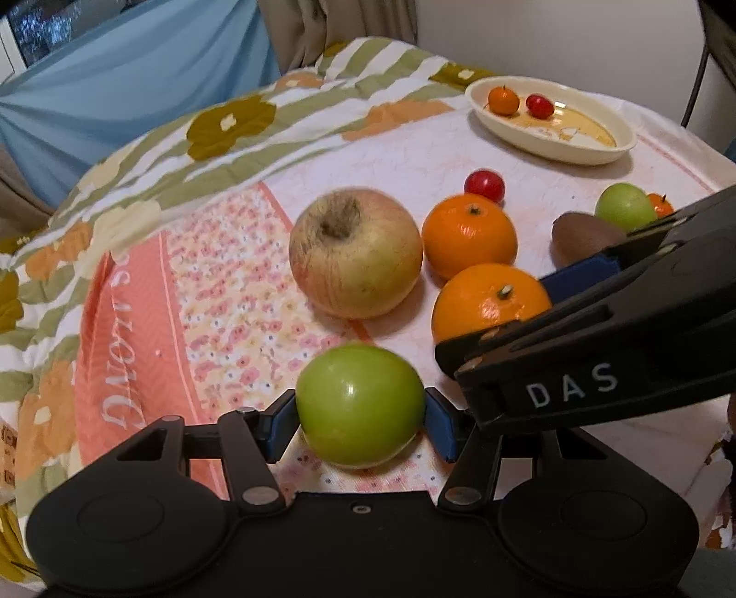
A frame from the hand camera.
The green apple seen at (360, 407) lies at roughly twelve centimetres from the camera.
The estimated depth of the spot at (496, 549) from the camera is five centimetres.
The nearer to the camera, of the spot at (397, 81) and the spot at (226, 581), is the spot at (226, 581).
